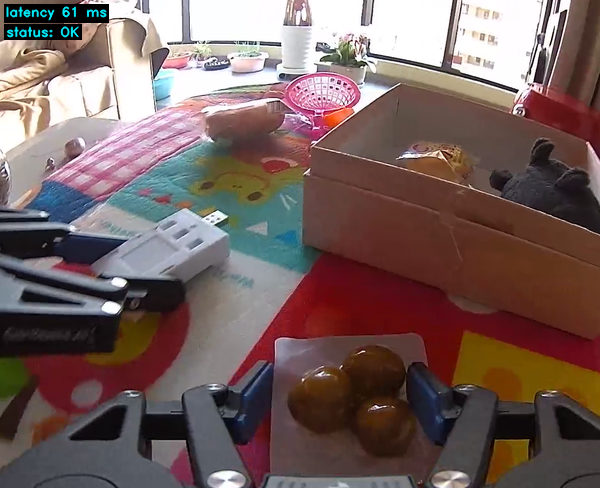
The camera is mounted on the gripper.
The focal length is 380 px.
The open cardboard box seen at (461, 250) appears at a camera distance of 7.6 inches.
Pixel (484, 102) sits 95.2 inches from the camera.
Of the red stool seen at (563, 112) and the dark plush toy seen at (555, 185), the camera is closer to the dark plush toy.
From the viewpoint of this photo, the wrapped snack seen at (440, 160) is 10.1 inches away.
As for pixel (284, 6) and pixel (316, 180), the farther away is pixel (284, 6).
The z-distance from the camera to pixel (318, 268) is 9.0 inches.
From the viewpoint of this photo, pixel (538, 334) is 7.3 inches away.
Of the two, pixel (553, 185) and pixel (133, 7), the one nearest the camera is pixel (553, 185).
